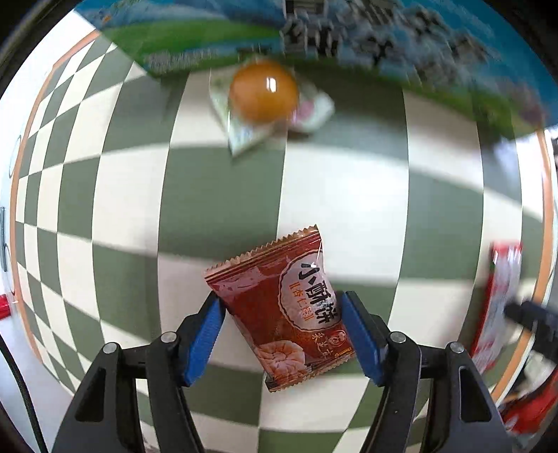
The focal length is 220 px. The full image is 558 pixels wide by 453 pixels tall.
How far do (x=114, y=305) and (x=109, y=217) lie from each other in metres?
0.077

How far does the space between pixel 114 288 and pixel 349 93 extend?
242mm

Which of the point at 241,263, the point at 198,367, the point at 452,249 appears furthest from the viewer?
the point at 452,249

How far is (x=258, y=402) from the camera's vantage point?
5.29 inches

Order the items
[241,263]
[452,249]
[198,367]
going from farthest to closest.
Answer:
[452,249]
[241,263]
[198,367]

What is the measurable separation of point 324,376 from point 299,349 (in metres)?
0.060

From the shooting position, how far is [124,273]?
141mm

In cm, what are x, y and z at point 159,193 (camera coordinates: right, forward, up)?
(-8.6, 13.8, 2.5)

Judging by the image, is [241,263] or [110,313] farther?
[110,313]

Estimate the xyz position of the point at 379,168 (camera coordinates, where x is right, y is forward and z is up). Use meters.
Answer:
(0.065, 0.128, 0.039)

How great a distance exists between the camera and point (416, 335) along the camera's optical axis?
127 mm

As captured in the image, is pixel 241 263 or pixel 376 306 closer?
pixel 241 263

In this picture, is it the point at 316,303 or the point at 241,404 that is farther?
the point at 241,404

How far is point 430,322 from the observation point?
0.412 ft

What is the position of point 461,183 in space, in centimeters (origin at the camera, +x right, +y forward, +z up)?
(14.2, 12.3, 3.6)

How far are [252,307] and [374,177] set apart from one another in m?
0.107

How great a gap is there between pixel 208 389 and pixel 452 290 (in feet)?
0.703

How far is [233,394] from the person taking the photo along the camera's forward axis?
135 mm

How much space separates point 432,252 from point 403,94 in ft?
0.400

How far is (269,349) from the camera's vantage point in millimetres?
102

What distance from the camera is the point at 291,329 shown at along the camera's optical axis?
0.335 ft

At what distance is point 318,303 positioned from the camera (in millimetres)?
103

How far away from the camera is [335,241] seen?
0.130 metres
